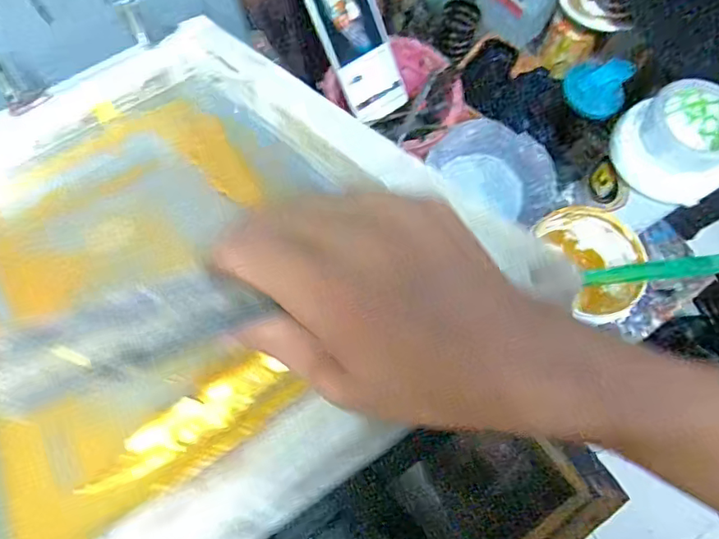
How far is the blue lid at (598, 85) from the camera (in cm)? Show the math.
Opposite edges: (562, 79), (631, 79)
Real size: about 8.3 cm
Size in the image = 631 - 562 = 69 px
Focal length: about 530 px
Distance = focal length * real size / size in the image = 530 * 8.3 / 69 = 63.8 cm
